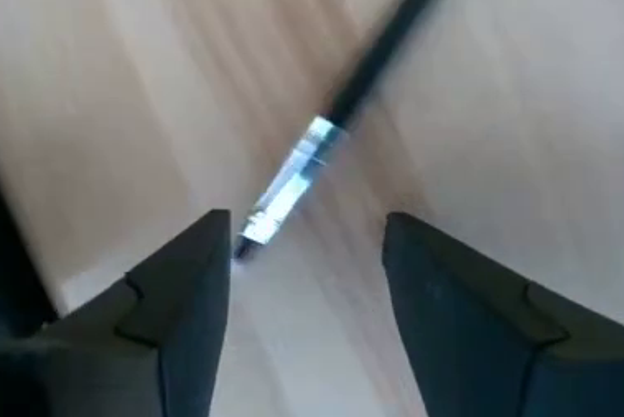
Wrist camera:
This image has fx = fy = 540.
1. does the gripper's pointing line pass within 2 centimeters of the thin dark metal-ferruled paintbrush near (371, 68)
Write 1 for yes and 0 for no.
0
